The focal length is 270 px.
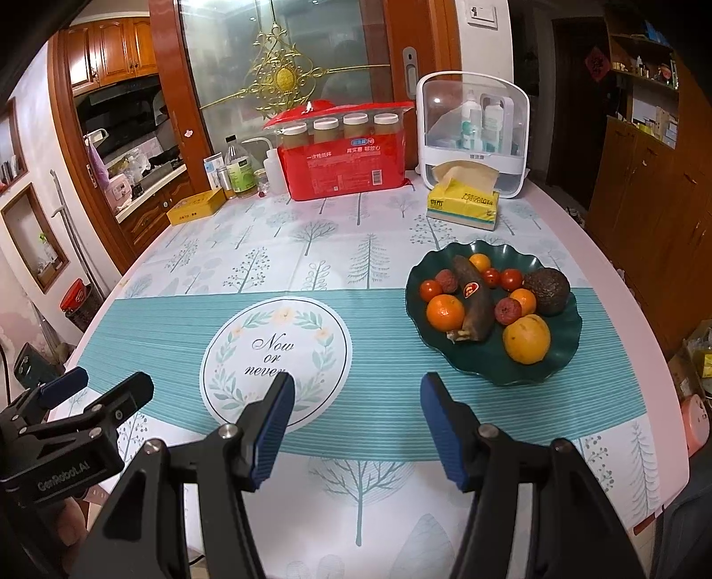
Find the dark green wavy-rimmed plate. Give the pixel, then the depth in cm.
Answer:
[489, 360], 26.6 cm

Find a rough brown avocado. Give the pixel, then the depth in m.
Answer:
(547, 291), 0.268 m

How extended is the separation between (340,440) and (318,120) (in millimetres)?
583

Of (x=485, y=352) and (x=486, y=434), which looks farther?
(x=485, y=352)

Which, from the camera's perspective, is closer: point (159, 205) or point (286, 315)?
point (286, 315)

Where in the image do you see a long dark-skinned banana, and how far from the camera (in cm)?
(475, 298), 28.8 cm

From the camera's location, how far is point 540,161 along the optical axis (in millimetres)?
2325

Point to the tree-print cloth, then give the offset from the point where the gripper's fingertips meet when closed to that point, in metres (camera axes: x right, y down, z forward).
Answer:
[276, 249], offset (-0.151, -0.140, 0.349)

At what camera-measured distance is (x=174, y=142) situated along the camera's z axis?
163.6 cm

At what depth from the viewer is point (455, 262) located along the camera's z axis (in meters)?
0.346

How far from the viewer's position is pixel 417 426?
0.781 feet

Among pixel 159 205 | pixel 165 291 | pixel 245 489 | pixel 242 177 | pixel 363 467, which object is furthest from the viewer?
pixel 159 205

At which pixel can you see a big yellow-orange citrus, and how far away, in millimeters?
(527, 338), 233 millimeters

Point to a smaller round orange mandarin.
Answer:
(445,312)

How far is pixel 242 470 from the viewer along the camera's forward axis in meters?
0.062

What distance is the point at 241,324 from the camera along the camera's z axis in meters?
0.358

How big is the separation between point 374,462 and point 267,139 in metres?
0.733

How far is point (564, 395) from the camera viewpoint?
226 mm

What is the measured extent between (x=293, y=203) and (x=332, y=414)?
1.731ft

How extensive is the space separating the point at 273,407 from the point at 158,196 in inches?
73.24

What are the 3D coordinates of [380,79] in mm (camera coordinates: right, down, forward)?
(64, -622, 552)

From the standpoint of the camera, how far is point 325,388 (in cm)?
28.0

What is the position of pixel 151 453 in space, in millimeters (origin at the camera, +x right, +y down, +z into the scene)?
(-64, 46, 57)
